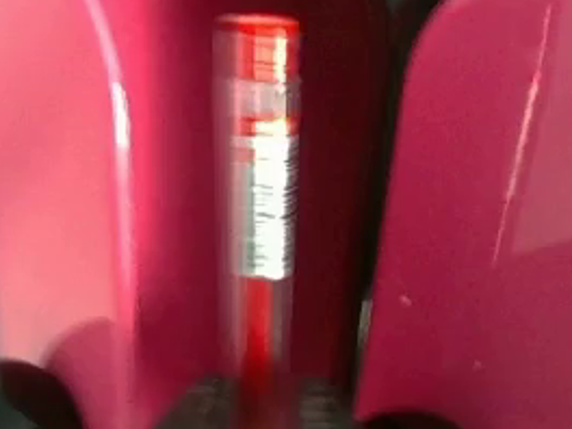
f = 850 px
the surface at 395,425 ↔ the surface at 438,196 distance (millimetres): 45
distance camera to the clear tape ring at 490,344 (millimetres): no clear tape ring visible
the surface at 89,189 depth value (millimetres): 136
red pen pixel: 258,183
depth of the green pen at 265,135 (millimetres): can't see any green pen
